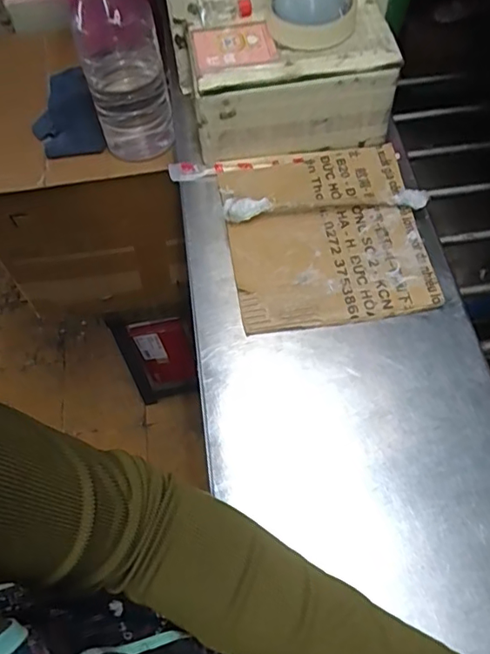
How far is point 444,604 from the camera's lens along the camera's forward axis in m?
0.349

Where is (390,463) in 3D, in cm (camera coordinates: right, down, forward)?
(11.1, 10.5, 40.2)

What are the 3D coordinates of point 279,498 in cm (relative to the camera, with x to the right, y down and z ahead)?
(2.6, 12.9, 39.3)

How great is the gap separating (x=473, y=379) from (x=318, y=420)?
0.134m

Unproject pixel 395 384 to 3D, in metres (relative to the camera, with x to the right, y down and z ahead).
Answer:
(0.123, 0.048, 0.437)

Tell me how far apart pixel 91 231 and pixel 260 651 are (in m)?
0.623

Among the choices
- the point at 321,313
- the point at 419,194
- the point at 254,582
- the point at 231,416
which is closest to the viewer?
the point at 254,582

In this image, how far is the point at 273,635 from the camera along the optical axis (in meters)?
0.299

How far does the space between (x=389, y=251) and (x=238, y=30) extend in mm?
274

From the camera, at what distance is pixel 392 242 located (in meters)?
0.502

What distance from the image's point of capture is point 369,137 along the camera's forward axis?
572 mm

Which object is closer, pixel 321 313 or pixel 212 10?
pixel 321 313

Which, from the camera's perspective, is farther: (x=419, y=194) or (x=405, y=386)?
(x=419, y=194)

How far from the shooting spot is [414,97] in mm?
684

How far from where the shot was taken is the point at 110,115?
26.68 inches

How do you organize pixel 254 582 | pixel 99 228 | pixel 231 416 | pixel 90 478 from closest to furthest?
pixel 90 478, pixel 254 582, pixel 231 416, pixel 99 228

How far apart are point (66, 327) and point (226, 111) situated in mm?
1031

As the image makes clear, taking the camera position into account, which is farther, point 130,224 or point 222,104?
point 130,224

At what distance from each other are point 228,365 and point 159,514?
164 mm

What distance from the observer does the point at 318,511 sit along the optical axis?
0.386m

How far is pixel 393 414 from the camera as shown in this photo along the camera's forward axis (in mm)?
423

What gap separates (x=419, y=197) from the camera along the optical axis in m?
0.518

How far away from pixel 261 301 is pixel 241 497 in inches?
6.78
